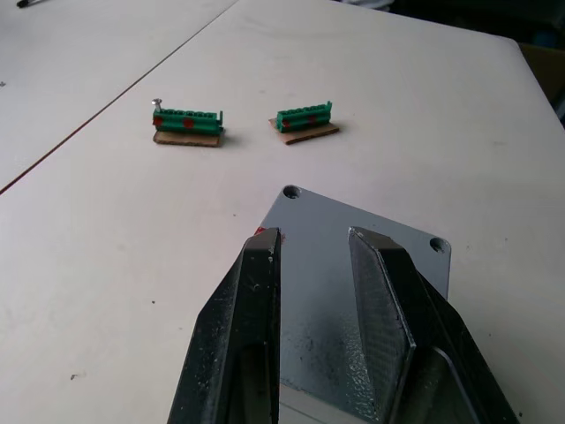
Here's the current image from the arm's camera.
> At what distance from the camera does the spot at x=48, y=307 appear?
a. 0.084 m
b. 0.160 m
b. 0.160 m
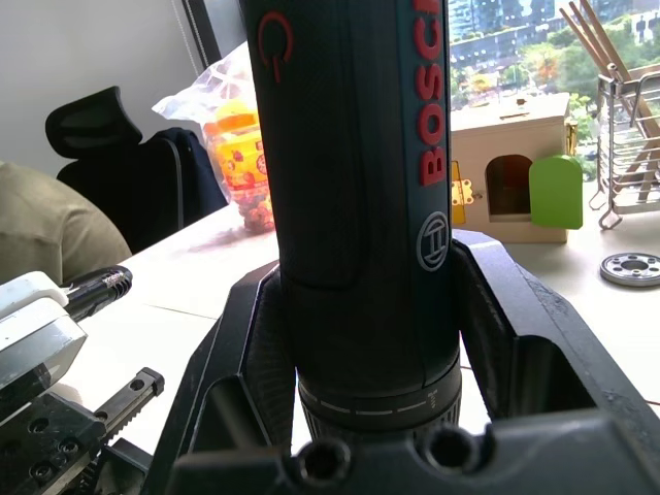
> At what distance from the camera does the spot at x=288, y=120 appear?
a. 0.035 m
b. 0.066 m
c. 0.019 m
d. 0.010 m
b. 0.066 m
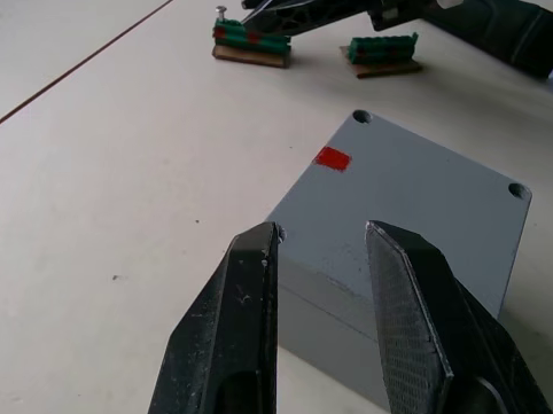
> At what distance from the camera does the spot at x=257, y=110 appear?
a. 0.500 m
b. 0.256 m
b. 0.256 m
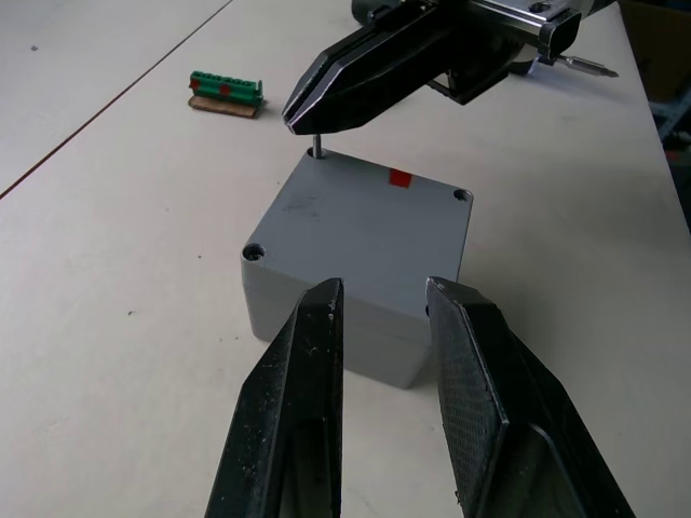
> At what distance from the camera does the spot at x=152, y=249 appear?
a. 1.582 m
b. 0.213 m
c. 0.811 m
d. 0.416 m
b. 0.213 m
